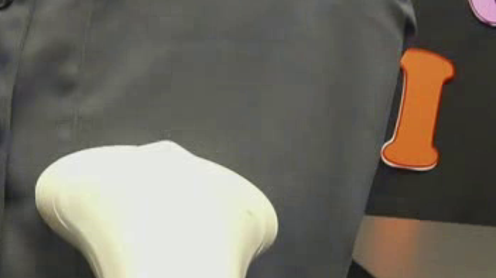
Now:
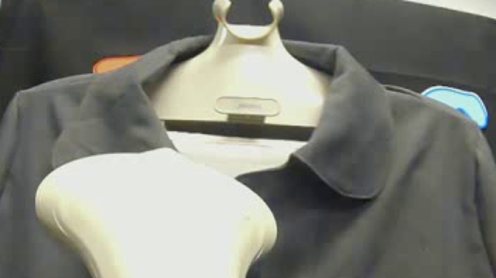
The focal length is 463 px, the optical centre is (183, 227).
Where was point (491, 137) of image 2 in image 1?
out of view
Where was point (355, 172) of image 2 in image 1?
out of view
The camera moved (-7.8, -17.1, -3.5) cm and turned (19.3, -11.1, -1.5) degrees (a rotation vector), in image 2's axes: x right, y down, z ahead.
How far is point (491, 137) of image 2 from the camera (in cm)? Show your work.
In image 1: out of view, so can't triangulate
Estimated depth ~ 98.9 cm
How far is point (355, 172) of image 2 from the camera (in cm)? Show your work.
In image 1: out of view, so can't triangulate
Estimated depth ~ 30.5 cm
